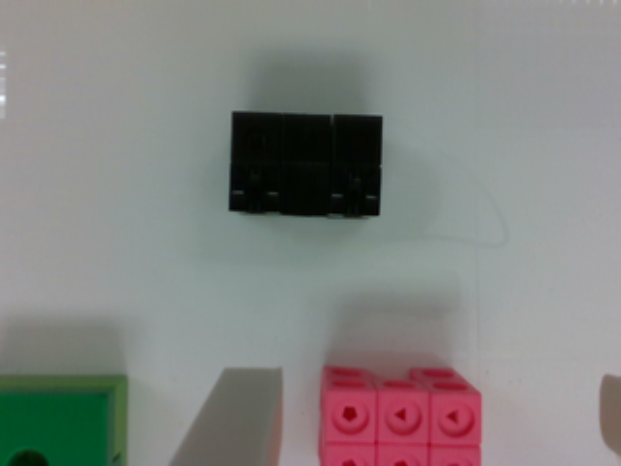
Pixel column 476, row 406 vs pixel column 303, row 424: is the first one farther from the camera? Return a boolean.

false

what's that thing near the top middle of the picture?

black blocks stuck together

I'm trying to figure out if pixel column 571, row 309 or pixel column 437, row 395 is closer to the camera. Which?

pixel column 437, row 395

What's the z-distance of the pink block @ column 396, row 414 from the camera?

around 0.226 metres

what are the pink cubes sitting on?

the pink cubes are on a plain pale surface.

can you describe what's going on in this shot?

it's a view down onto a plain pale surface with a few colourful plastic pieces on it. there's a black blocky piece toward the top, some pink cubes with shapes on their faces at the bottom, and part of a green object in the bottom left corner. greyish gripper fingers poke in from the bottom and right edges.

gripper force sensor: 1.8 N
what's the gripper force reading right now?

1.8 N

